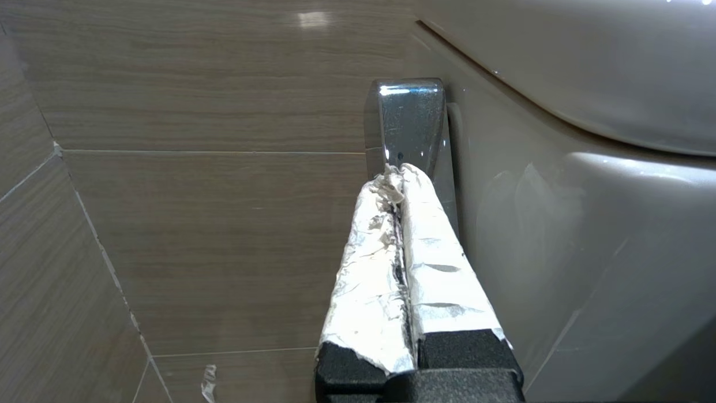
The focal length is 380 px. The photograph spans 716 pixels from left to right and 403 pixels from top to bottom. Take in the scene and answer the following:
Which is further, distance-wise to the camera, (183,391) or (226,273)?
(183,391)

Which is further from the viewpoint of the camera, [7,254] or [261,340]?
[261,340]

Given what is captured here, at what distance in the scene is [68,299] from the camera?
45.9cm

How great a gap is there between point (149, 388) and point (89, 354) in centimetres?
19.6

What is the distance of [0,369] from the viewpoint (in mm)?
354

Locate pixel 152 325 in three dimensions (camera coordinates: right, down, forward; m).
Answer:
(-0.313, 0.190, 0.575)

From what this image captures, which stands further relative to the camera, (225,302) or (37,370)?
(225,302)

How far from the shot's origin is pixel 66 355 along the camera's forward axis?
451 mm

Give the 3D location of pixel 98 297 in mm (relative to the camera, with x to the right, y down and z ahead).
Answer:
(-347, 129, 505)

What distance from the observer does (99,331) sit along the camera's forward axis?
525 millimetres

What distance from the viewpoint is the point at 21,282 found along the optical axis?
0.39 metres

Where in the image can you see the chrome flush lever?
(407, 122)

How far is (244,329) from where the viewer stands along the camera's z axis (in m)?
0.62

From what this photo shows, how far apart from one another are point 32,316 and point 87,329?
11.0 centimetres

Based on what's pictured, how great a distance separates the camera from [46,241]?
1.359 ft

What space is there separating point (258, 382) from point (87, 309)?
0.34 metres

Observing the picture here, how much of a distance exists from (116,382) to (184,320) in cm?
13.2

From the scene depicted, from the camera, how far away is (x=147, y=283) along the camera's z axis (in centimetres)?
51.7
